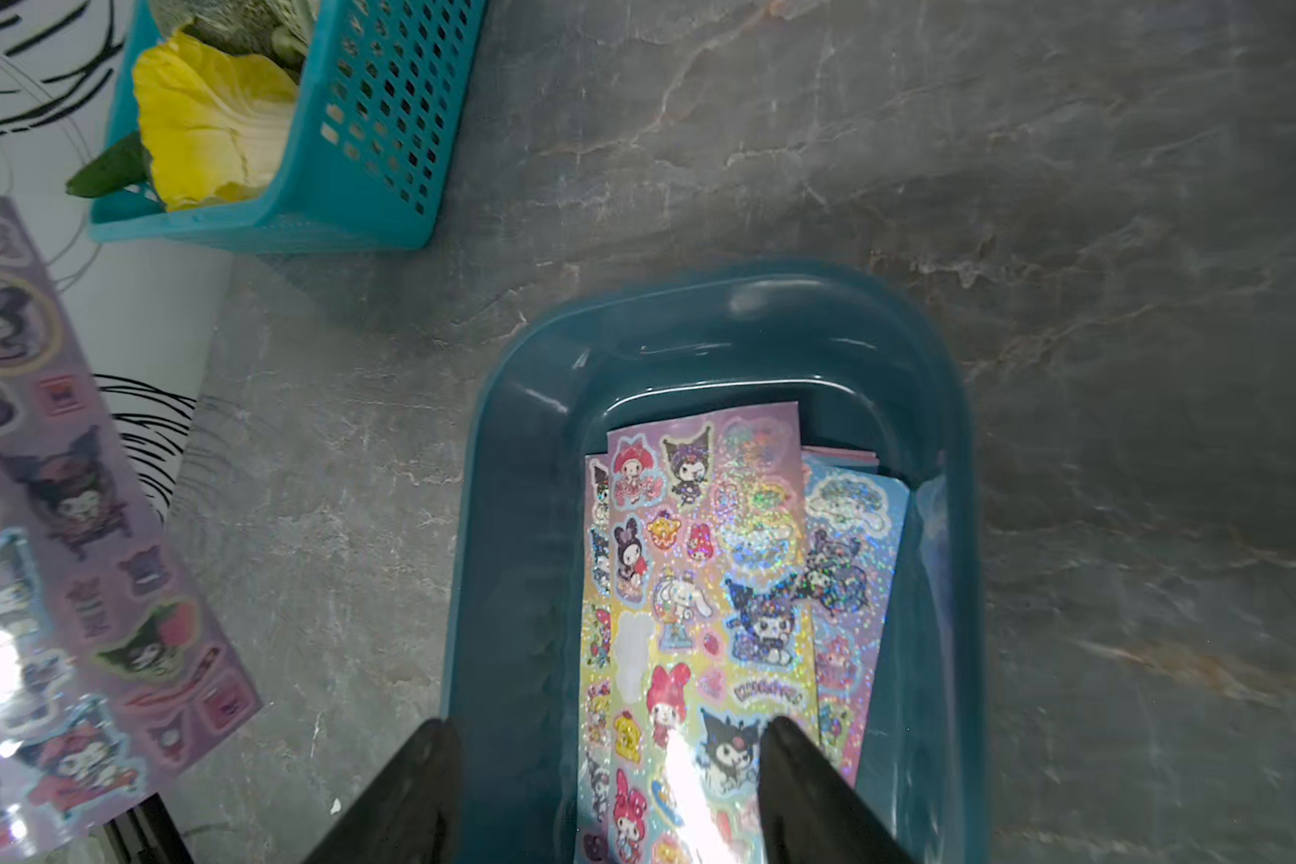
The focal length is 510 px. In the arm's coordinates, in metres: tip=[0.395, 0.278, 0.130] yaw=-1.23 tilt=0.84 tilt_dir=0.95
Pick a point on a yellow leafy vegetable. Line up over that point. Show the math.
Yellow leafy vegetable: pixel (209, 118)
Spot straight below the gripper: (773, 653)
Gap right in the image ~ -0.313 m
Gap up in the image ~ 0.286 m
Image right, in the arm's axes = (cos(yaw), sin(yaw)) = (cos(-1.23), sin(-1.23)) = (0.334, -0.942)
Image up, in the arm's axes = (-sin(yaw), cos(yaw)) = (0.942, 0.334)
Move = gap right * image right + gap up * image up = -0.313 * (0.334, -0.942) + 0.286 * (0.942, 0.334) = (0.165, 0.390) m
Goal = tip + move = (0.395, 0.278) + (0.165, 0.390) = (0.560, 0.668) m
Length of the move = sqrt(0.165**2 + 0.390**2) = 0.423 m
Lined up to begin with (within 0.02 m)? 0.423 >= 0.02, so no
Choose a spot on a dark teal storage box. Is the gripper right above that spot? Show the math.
Dark teal storage box: pixel (516, 512)
Spot straight below the gripper: (773, 653)
Gap right in the image ~ -0.101 m
Gap up in the image ~ 0.050 m
Image right, in the arm's axes = (cos(yaw), sin(yaw)) = (cos(-1.23), sin(-1.23)) = (0.334, -0.942)
Image up, in the arm's axes = (-sin(yaw), cos(yaw)) = (0.942, 0.334)
Move = gap right * image right + gap up * image up = -0.101 * (0.334, -0.942) + 0.050 * (0.942, 0.334) = (0.013, 0.112) m
Goal = tip + move = (0.395, 0.278) + (0.013, 0.112) = (0.408, 0.390) m
Length of the move = sqrt(0.013**2 + 0.112**2) = 0.113 m
Lined up (within 0.02 m)? 0.113 >= 0.02, so no
